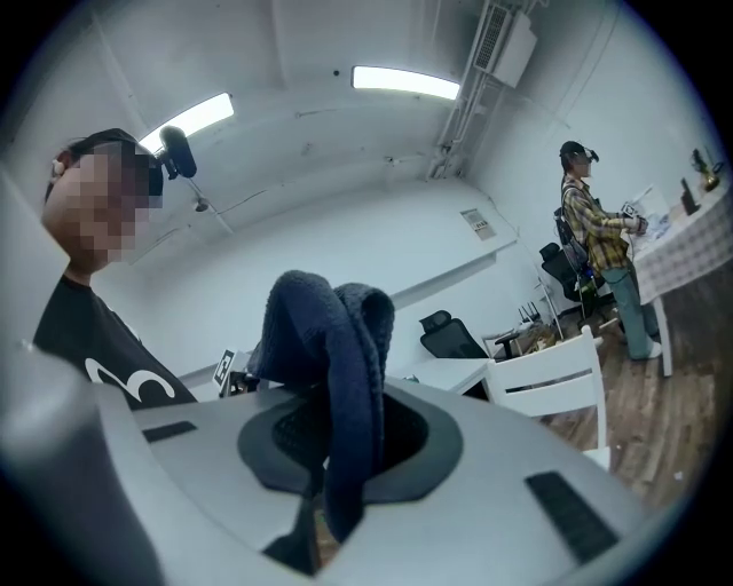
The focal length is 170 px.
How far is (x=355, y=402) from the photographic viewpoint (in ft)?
0.23

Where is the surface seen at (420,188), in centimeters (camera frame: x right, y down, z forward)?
(93.7, -162.8, 236.8)

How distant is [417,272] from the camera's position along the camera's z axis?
1.86 m

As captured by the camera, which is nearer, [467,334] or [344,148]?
[467,334]

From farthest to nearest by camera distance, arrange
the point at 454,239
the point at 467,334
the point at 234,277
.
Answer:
1. the point at 454,239
2. the point at 234,277
3. the point at 467,334

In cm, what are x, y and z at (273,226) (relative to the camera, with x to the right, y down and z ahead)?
(-108.8, -84.6, 196.9)

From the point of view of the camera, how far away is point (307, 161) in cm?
175.8

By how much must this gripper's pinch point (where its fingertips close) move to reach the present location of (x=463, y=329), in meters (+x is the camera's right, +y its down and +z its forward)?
(1.015, 0.296, 1.433)

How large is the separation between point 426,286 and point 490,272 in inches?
41.12

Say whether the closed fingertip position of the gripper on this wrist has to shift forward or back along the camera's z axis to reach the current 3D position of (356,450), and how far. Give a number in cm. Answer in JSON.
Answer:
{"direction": "back", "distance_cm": 3.7}

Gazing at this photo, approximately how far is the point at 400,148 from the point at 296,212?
1.71m

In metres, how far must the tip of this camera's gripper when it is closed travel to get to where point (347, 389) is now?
0.04

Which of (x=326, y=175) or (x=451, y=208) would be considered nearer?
(x=326, y=175)

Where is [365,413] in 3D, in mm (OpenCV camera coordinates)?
(3, 54, 69)

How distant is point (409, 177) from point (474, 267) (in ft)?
5.52

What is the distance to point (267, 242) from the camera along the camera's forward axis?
189.4 centimetres

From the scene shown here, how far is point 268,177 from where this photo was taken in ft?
5.66

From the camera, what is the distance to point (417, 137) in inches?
74.98

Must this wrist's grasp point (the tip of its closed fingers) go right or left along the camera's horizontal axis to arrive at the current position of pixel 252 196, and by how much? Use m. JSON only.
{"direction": "left", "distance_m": 1.233}

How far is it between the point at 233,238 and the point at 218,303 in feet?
2.84

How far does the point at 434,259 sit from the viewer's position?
1936mm

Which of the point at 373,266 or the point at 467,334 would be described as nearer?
the point at 467,334

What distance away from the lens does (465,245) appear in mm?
2034

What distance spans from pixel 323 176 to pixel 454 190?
2090mm

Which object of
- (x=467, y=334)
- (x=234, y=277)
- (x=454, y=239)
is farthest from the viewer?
(x=454, y=239)

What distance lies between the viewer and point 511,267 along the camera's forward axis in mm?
2068

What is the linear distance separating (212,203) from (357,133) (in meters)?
1.95
